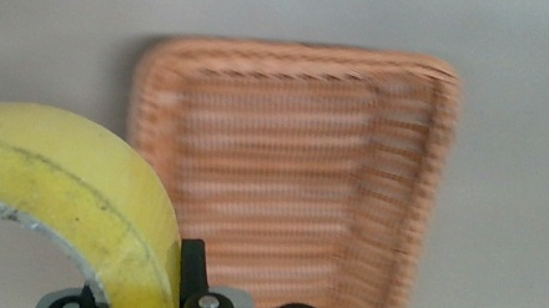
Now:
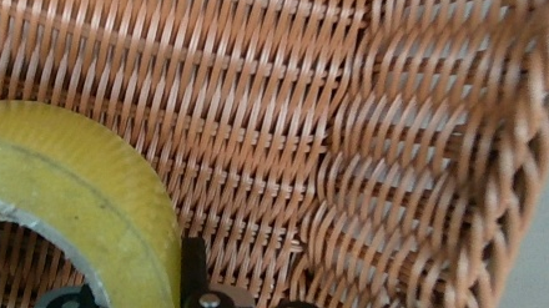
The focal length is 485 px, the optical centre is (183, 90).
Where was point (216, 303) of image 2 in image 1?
on the gripper
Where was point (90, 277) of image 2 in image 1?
on the gripper
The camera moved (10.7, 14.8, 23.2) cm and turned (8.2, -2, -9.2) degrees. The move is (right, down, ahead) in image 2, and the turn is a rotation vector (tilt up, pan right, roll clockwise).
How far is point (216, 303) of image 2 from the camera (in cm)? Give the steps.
In image 1: it moves with the camera, so can't triangulate
Depth ≈ 11.6 cm
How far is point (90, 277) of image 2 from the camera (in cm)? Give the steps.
In image 1: it moves with the camera, so can't triangulate
Depth ≈ 10.8 cm
